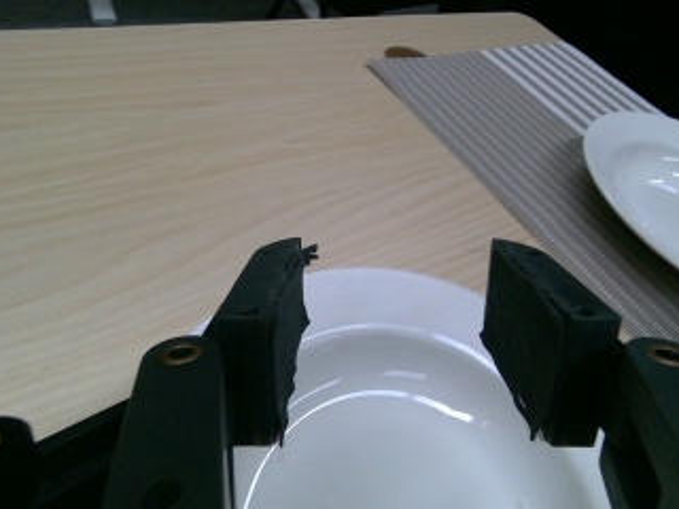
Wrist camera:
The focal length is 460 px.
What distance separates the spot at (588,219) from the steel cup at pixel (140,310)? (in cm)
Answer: I can't tell, because I don't see any steel cup.
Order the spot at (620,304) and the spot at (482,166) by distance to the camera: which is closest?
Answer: The closer one is the spot at (620,304).
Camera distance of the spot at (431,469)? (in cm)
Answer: Roughly 19.6 cm from the viewpoint.
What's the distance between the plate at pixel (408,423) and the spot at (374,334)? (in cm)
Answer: Roughly 4.3 cm.
